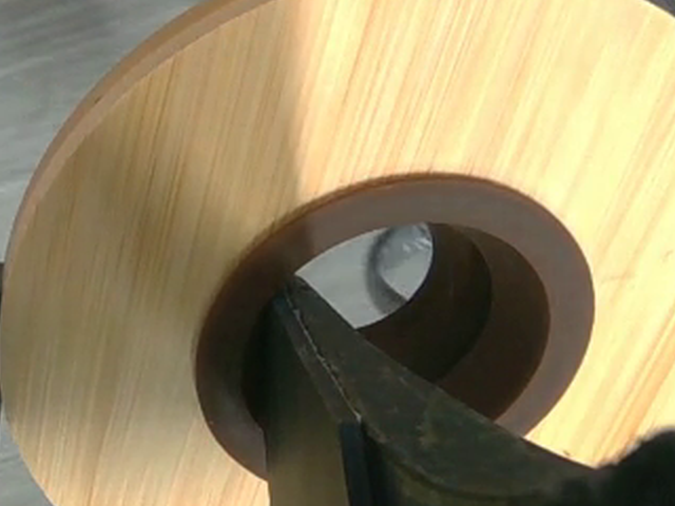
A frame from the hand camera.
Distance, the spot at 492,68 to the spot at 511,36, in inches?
Roughly 0.2 inches in a straight line.

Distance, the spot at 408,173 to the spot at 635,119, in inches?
Roughly 1.2 inches in a straight line.

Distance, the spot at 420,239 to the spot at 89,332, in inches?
Roughly 8.5 inches in a straight line.

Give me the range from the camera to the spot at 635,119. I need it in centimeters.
I'd say 13.1 centimeters.

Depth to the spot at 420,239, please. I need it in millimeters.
It's roughly 332 millimeters from the lens.

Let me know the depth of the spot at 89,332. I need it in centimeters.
Roughly 12.7 centimeters from the viewpoint.

